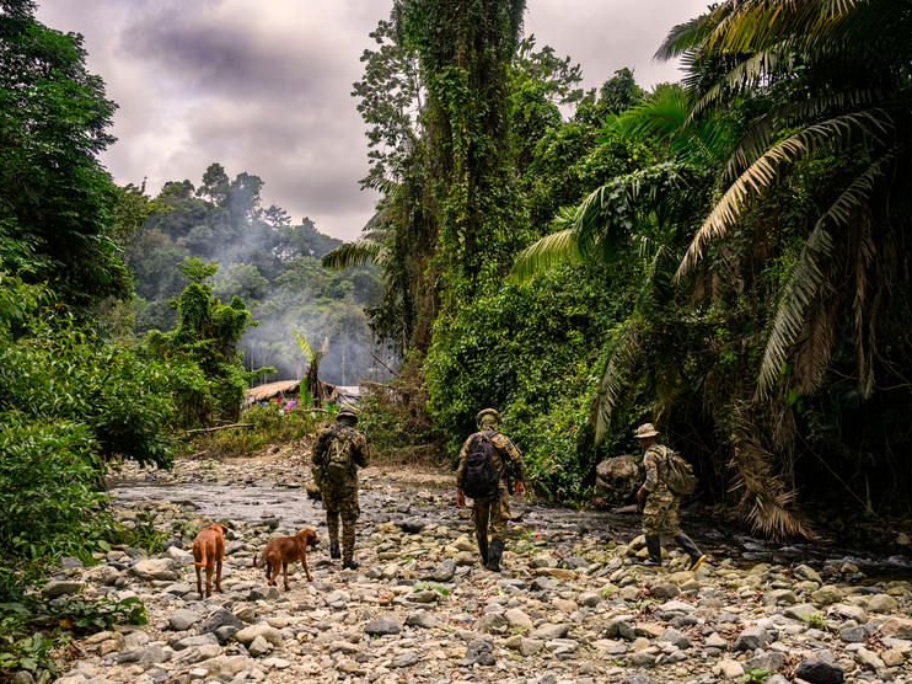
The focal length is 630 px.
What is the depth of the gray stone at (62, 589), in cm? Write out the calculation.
Opposite edges: (40, 591), (84, 583)
Physical span: about 36.4 cm
Span in the image = sqrt((84 - 40)^2 + (591 - 583)^2) = 45 px
Distance = focal length * physical span / span in the image = 630 * 36.4 / 45 = 509.6 cm
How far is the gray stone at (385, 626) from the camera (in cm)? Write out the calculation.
Opposite edges: (363, 629), (402, 626)
Physical span: about 31.9 cm
Span in the image = sqrt((402 - 363)^2 + (629 - 626)^2) = 39 px
Distance = focal length * physical span / span in the image = 630 * 31.9 / 39 = 515.3 cm
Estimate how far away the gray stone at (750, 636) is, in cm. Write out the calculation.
Opposite edges: (734, 645), (768, 634)
Physical span: about 26.5 cm
Span in the image = sqrt((768 - 734)^2 + (645 - 634)^2) = 36 px
Distance = focal length * physical span / span in the image = 630 * 26.5 / 36 = 463.8 cm
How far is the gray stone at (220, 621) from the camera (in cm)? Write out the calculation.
Opposite edges: (201, 629), (244, 625)
Physical span: about 33.8 cm
Span in the image = sqrt((244 - 201)^2 + (629 - 625)^2) = 43 px
Distance = focal length * physical span / span in the image = 630 * 33.8 / 43 = 495.2 cm
